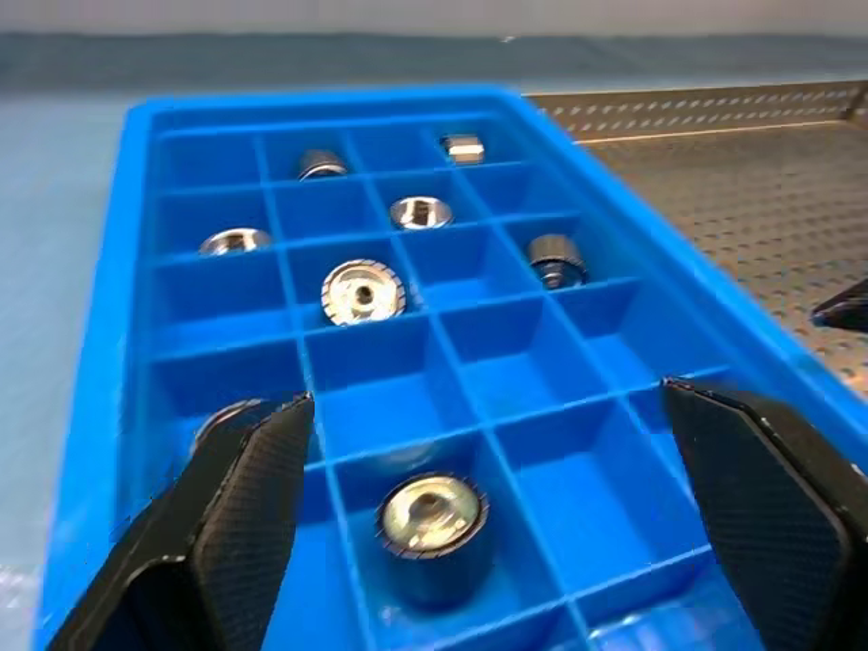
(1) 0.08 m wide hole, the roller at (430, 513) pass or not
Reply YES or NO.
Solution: YES
